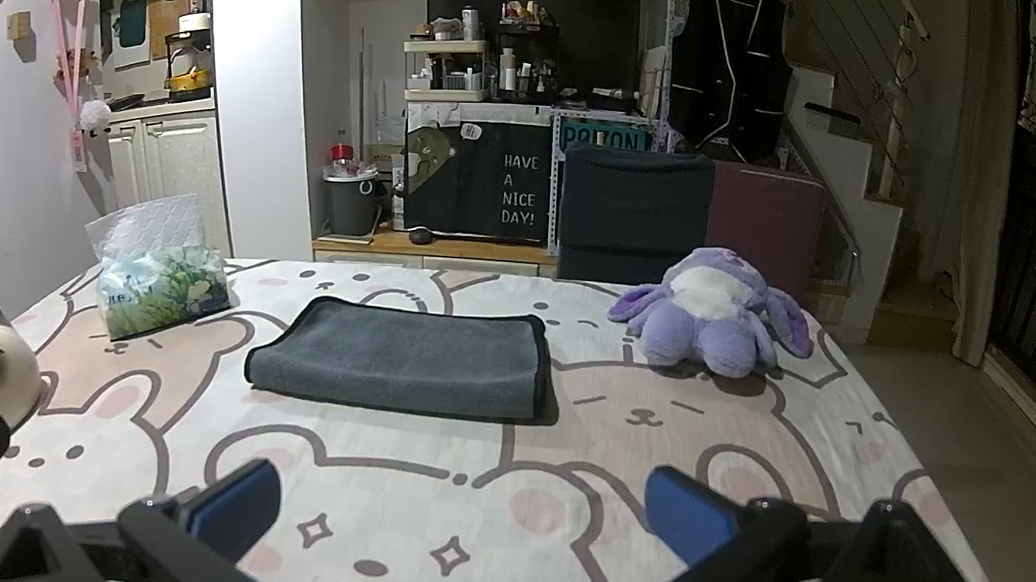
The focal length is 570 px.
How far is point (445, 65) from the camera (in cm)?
211.9
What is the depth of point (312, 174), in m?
2.309
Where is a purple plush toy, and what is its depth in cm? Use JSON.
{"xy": [708, 306], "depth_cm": 58.3}
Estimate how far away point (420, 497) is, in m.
0.426
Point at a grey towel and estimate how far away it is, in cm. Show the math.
Pixel: (344, 351)
Edge pixels: (265, 345), (549, 371)
Size in the image = √((549 − 265)² + (371 − 345)²) = 285 px
Physical size ≈ 29.9 cm
Depth = focal length × physical size / size in the image = 570 × 29.9 / 285 = 59.8 cm
